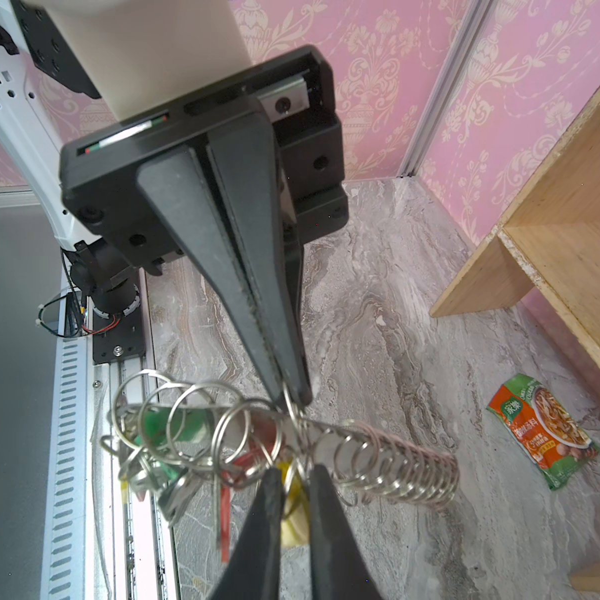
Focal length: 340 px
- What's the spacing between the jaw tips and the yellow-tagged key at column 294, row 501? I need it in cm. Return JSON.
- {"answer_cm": 0.6}
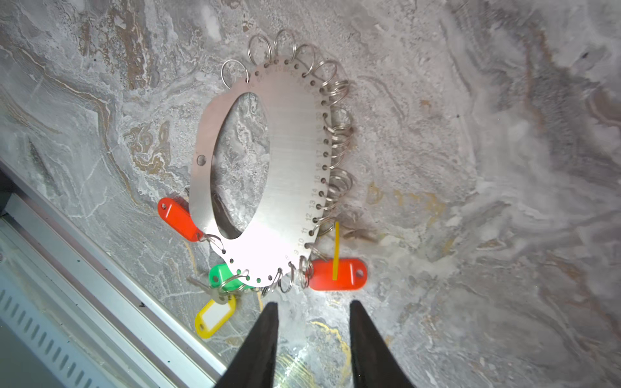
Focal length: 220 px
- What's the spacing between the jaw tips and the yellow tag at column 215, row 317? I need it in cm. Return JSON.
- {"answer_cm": 13.7}
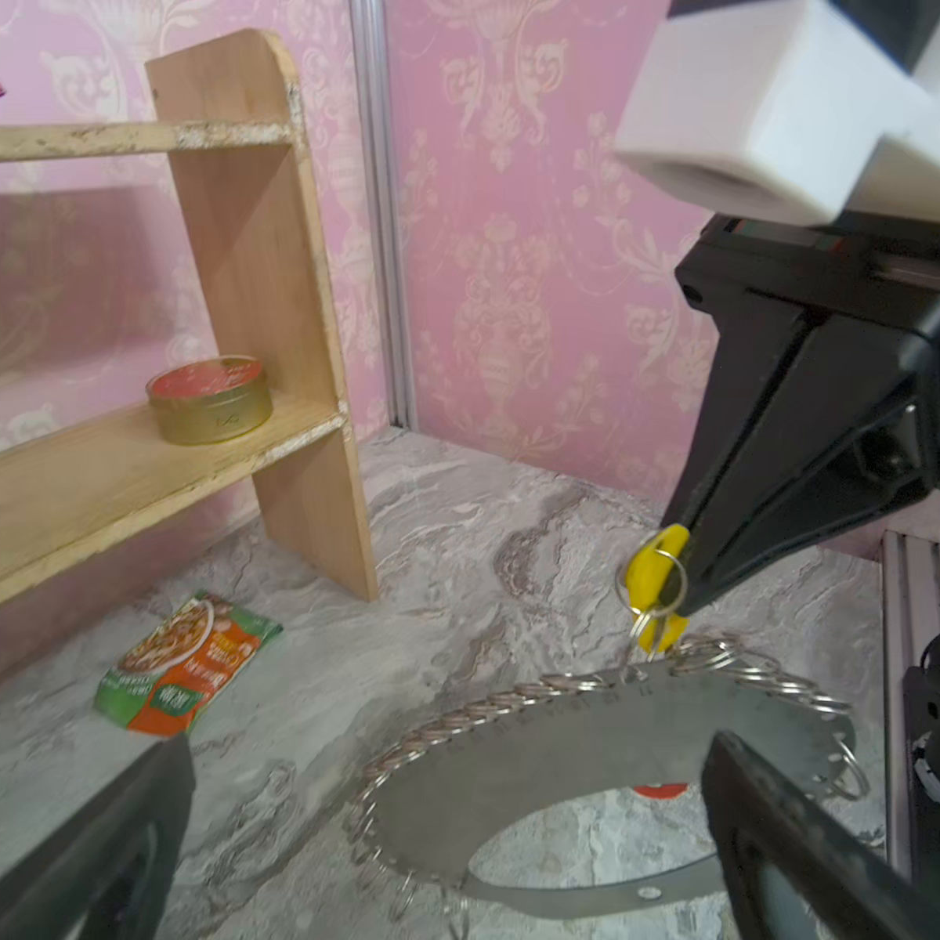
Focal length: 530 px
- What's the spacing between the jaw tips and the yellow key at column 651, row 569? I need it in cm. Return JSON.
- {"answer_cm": 7.8}
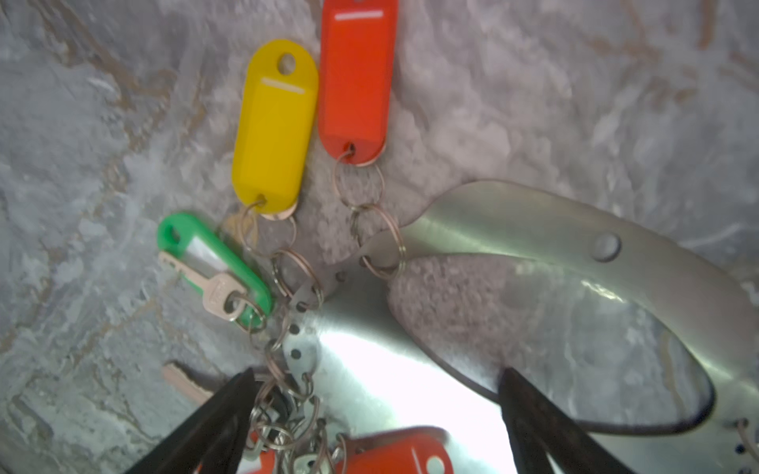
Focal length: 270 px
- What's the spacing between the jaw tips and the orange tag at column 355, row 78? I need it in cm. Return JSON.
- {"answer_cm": 9.4}
